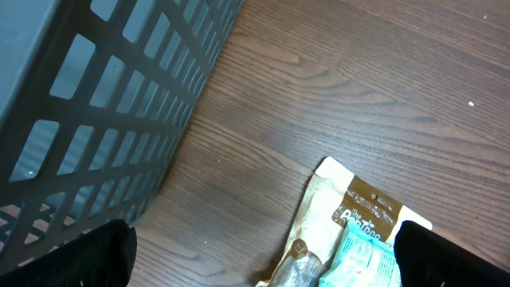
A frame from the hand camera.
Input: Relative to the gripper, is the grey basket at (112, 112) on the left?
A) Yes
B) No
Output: A)
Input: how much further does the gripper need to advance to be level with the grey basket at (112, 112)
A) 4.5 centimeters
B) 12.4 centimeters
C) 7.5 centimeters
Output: C)
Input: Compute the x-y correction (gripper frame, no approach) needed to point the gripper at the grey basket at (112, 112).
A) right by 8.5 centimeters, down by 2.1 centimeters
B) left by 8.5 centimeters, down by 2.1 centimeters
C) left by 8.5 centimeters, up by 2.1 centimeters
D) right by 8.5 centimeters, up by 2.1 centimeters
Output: C)
